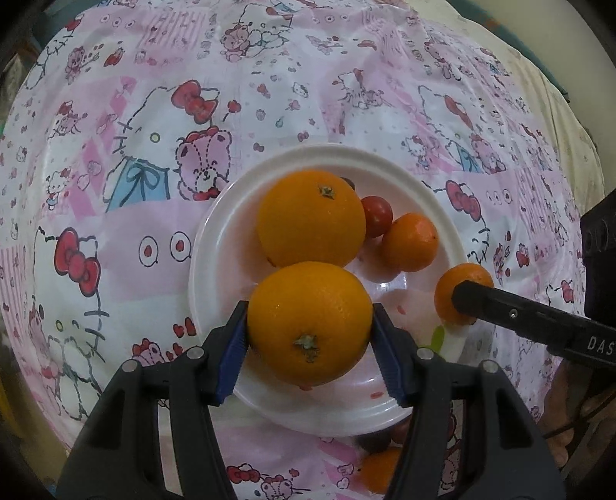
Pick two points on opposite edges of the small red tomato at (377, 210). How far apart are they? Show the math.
True size ≈ 2.7 cm
Opposite edges: (375, 196), (381, 235)
Size in pixels = sqrt((381 - 375)^2 + (235 - 196)^2) = 39 px
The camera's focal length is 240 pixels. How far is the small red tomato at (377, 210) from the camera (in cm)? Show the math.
Distance from the camera = focal length * true size / size in pixels = 240 * 2.7 / 39 = 16.6 cm
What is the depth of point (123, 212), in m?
0.120
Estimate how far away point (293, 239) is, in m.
0.120
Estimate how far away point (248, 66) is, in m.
0.178
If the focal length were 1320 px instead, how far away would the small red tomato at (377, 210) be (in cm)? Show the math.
Distance from the camera = focal length * true size / size in pixels = 1320 * 2.7 / 39 = 91.4 cm
